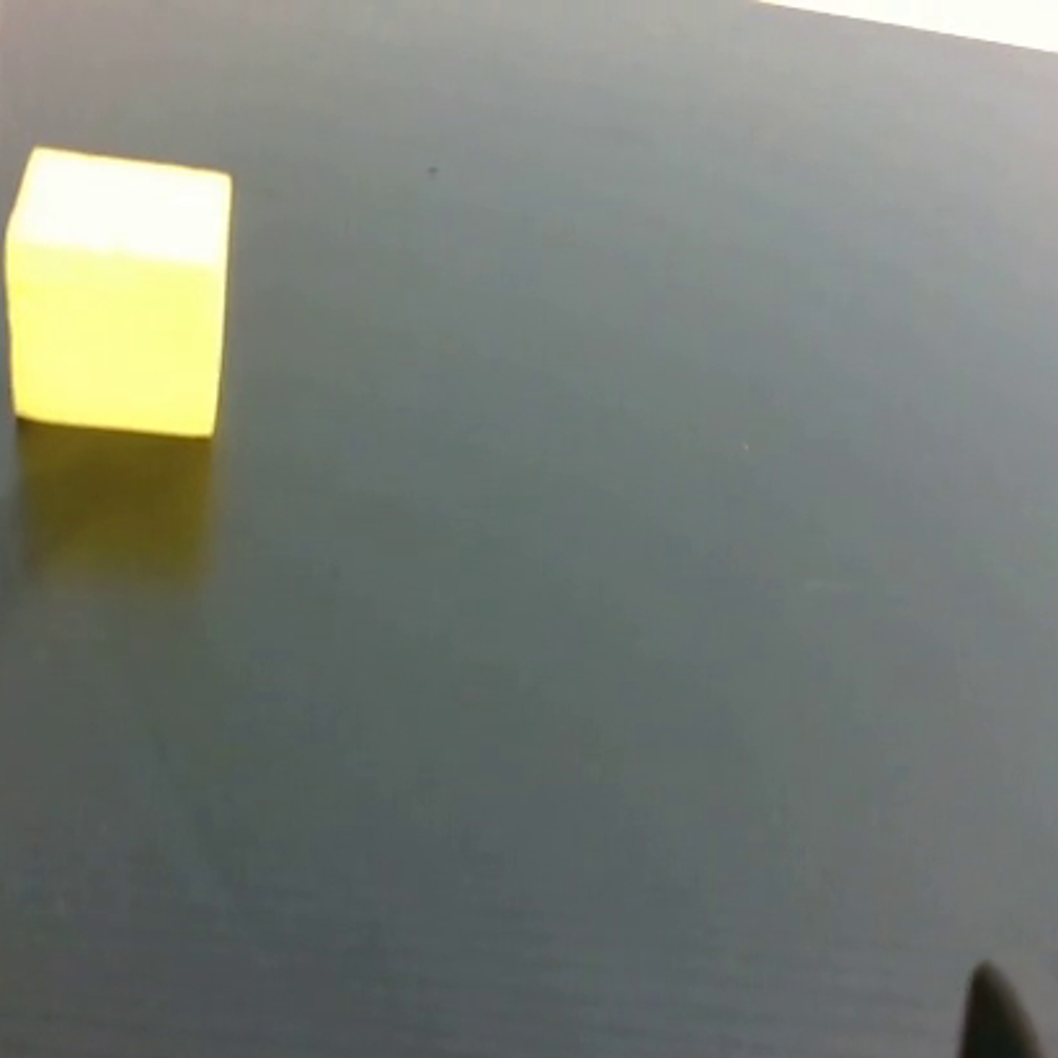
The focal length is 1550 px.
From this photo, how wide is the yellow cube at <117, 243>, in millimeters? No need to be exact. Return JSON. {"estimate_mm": 33}
